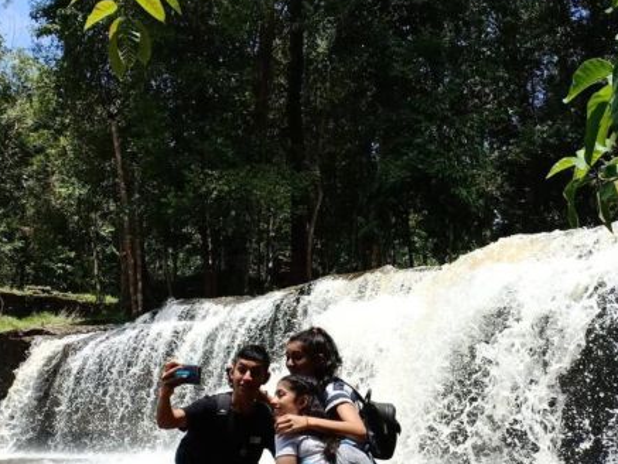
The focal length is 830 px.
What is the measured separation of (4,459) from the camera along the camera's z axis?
15.7 metres

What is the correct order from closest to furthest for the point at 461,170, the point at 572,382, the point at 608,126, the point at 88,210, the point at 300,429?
the point at 608,126
the point at 300,429
the point at 572,382
the point at 461,170
the point at 88,210

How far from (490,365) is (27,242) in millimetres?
27280

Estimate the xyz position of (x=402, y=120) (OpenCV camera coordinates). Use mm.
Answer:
(2382, -2777, 21222)

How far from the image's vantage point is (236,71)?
22.4 m

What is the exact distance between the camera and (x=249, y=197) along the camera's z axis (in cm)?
2005

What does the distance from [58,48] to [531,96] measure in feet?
43.1

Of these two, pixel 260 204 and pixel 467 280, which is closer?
pixel 467 280

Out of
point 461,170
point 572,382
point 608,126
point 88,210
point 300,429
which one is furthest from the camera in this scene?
point 88,210

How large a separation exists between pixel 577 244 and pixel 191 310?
8.59 m

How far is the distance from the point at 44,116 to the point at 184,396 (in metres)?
17.3

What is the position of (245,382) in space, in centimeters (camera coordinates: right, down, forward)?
(-31, 74, 402)

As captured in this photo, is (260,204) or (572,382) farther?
(260,204)

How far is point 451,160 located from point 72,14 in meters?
9.92

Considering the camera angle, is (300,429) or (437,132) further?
(437,132)

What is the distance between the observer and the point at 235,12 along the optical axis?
19944mm

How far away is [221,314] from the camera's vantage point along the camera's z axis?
16.1 m

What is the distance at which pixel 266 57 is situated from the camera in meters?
21.8

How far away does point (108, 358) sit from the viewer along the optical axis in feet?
55.1

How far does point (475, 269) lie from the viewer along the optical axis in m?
12.2

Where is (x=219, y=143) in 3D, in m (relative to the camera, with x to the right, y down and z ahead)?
(-2.16, -2.14, 21.02)

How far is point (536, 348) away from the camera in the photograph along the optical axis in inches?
398

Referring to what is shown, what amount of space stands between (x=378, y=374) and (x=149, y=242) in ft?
65.6
